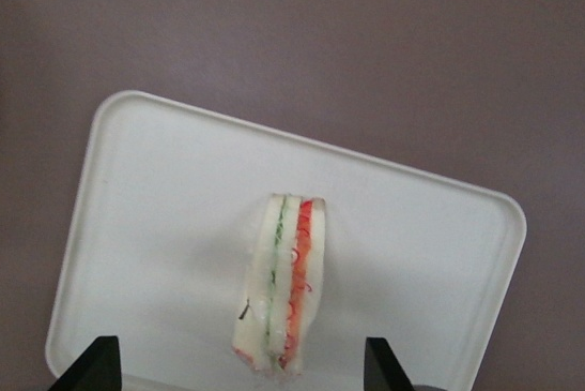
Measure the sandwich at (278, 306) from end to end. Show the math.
Actual size: about 14.3 cm
Opposite edges: (263, 371), (303, 198)
Size in the image = sqrt((303 - 263)^2 + (371 - 198)^2) = 178 px
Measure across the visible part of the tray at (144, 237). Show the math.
Actual size: about 38.5 cm
Opposite edges: (69, 228), (487, 345)
Size in the image = sqrt((487 - 69)^2 + (345 - 228)^2) = 434 px
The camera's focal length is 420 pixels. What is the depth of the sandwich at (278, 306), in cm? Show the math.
Depth = focal length * actual size / size in the image = 420 * 14.3 / 178 = 33.7 cm
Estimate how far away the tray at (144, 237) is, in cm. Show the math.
Depth = focal length * actual size / size in the image = 420 * 38.5 / 434 = 37.3 cm
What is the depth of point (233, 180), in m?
0.35
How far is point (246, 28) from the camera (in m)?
0.34
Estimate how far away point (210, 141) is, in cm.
35.0
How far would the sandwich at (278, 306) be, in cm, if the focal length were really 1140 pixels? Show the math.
Depth = focal length * actual size / size in the image = 1140 * 14.3 / 178 = 91.6 cm
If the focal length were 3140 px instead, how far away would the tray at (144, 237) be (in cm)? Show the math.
Depth = focal length * actual size / size in the image = 3140 * 38.5 / 434 = 278.5 cm
